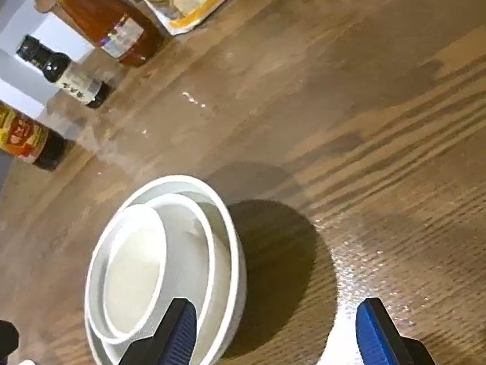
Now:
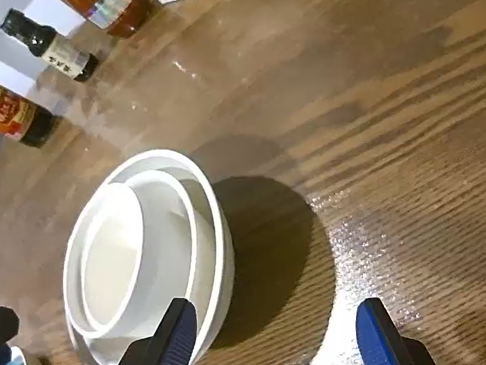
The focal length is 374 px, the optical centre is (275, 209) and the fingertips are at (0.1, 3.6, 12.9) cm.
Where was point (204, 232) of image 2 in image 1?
[219, 250]
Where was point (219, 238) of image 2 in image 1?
[234, 256]
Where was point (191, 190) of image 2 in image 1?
[208, 212]
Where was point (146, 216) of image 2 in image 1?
[168, 235]
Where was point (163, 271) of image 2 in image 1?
[182, 285]
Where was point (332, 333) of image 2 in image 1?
[334, 339]
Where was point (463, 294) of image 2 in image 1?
[452, 301]
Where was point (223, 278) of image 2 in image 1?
[237, 292]
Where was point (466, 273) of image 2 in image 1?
[454, 282]
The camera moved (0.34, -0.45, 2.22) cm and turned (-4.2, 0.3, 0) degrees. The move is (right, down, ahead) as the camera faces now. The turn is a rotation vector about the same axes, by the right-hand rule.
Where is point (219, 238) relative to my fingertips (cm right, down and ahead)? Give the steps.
Match in image 1: (234, 256)
Lens distortion: small
Corrected for the turn = (234, 256) rotated by (4.2, -0.3, 0) degrees = (232, 228)
Shift in x = 232 - 219 = 13 px
Pixels from centre = 232 - 275 = -43 px
Depth = (focal length * move right - pixels from centre * move ahead) / shift = (374 * 0.34 - (-43) * 2.22) / 13 = (127.16 - (-95.46)) / 13 = 222.62 / 13 = 17.1 cm
Right of the camera = (x - centre x) * depth / focal length = (219 - 275) * 17.1 / 374 = -2.6 cm
Down from the camera = (y - centre y) * depth / focal length = (238 - 209) * 17.1 / 374 = 1.3 cm
Offset = (right, down, depth) - fingertips = (-2.6, 1.3, 17.1) - (0.1, 3.6, 12.9) = (-2.7, -2.3, 4.2) cm
Between the fingers? no
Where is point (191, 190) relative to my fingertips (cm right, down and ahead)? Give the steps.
Match in image 1: (208, 212)
Lens distortion: small
Corrected for the turn = (208, 212) rotated by (4.2, -0.3, 0) degrees = (206, 185)
Shift in x = 206 - 191 = 15 px
Pixels from centre = 206 - 275 = -69 px
Depth = (focal length * move right - pixels from centre * move ahead) / shift = (374 * 0.34 - (-69) * 2.22) / 15 = (127.16 - (-153.18)) / 15 = 280.34 / 15 = 18.7 cm
Right of the camera = (x - centre x) * depth / focal length = (191 - 275) * 18.7 / 374 = -4.2 cm
Down from the camera = (y - centre y) * depth / focal length = (190 - 209) * 18.7 / 374 = -1.0 cm
Offset = (right, down, depth) - fingertips = (-4.2, -1.0, 18.7) - (0.1, 3.6, 12.9) = (-4.3, -4.6, 5.8) cm
Between the fingers? no
